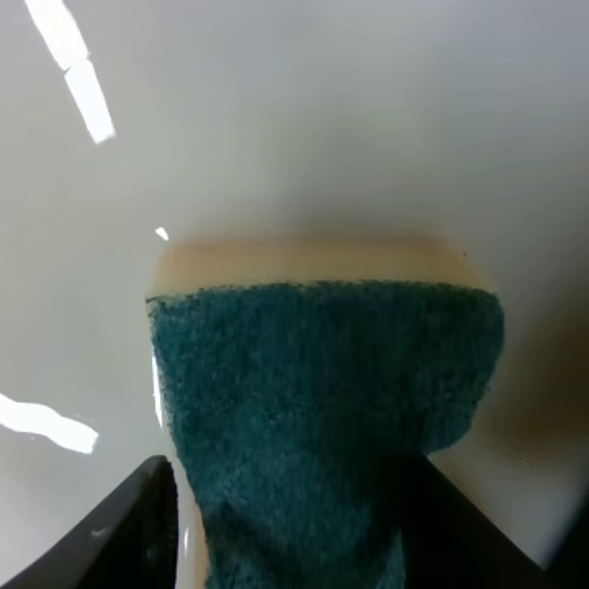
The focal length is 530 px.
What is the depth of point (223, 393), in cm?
8.0
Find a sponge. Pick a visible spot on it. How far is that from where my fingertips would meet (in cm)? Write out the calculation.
Where the fingertips would meet: at (283, 484), depth ≈ 9.5 cm
Sponge: at (329, 337), depth ≈ 7.8 cm
Forward = object depth - fingertip depth = 7.8 - 9.5 = -1.7 cm
Right of the fingertips ≈ 0.7 cm
Down from the fingertips ≈ -2.8 cm
Total distance = √(forward² + right² + down²) = √((-1.7)² + 0.7² + (-2.8)²) = 3.3 cm
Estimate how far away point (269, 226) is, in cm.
10.1
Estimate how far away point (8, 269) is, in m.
0.101
